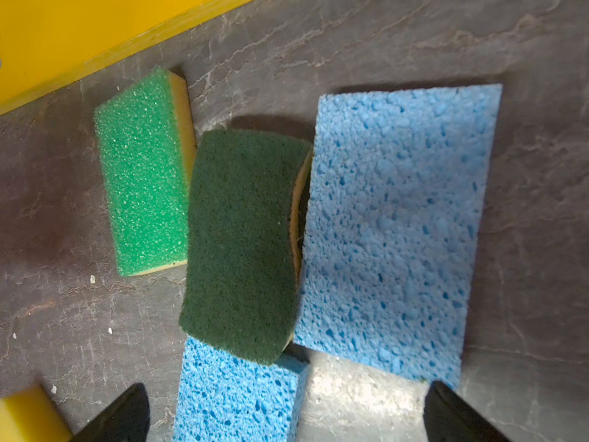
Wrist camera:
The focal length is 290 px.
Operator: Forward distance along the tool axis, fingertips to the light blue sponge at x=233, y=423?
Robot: 4.1 centimeters
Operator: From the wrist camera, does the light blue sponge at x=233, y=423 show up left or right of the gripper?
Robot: left
